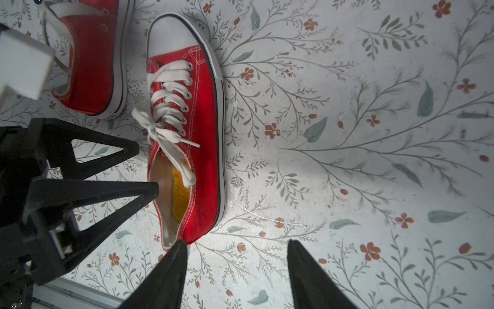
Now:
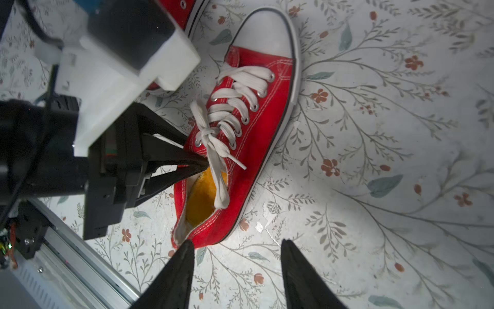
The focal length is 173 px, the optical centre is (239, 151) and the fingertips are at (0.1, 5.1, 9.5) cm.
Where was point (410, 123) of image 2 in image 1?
[321, 73]
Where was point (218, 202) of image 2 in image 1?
[186, 181]
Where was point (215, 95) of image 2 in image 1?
[152, 99]
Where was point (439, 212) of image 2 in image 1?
[359, 136]
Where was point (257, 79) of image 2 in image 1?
[178, 71]
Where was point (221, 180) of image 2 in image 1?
[183, 165]
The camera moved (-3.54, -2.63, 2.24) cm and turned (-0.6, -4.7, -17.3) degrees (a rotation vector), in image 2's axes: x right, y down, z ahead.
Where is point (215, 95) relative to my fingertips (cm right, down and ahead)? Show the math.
Match in image 1: (152, 99)
Lens distortion: small
Without the rotation = (152, 99) rotated by (0.6, 4.7, 17.3) degrees = (187, 78)
Disparity in x = 187 - 215 = -28 px
Pixels from centre = 187 - 239 = -52 px
Depth = (focal length * move right - pixels from centre * move ahead) / disparity = (173 * (-3.54) - (-52) * 2.24) / (-28) = (-612.42 - (-116.48)) / (-28) = -495.94 / (-28) = 17.7 cm
Right of the camera ≈ -2.4 cm
Down from the camera ≈ -5.3 cm
Offset = (right, down, depth) - fingertips = (-2.4, -5.3, 17.7) - (0.1, 5.1, 9.5) = (-2.5, -10.4, 8.2) cm
Between the fingers? no
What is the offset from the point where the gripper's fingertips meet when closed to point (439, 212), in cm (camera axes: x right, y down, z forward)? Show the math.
Match in image 1: (359, 136)
Lens distortion: small
Without the rotation = (359, 136) rotated by (0.6, 4.7, 17.3) degrees = (380, 174)
Disparity in x = 380 - 439 = -59 px
Pixels from centre = 380 - 239 = 141 px
Depth = (focal length * move right - pixels from centre * move ahead) / disparity = (173 * (-3.54) - 141 * 2.24) / (-59) = (-612.42 - 315.84) / (-59) = -928.26 / (-59) = 15.7 cm
Right of the camera ≈ 18.2 cm
Down from the camera ≈ 5.1 cm
Offset = (right, down, depth) - fingertips = (18.2, 5.1, 15.7) - (0.1, 5.1, 9.5) = (18.1, 0.0, 6.2) cm
Between the fingers? no
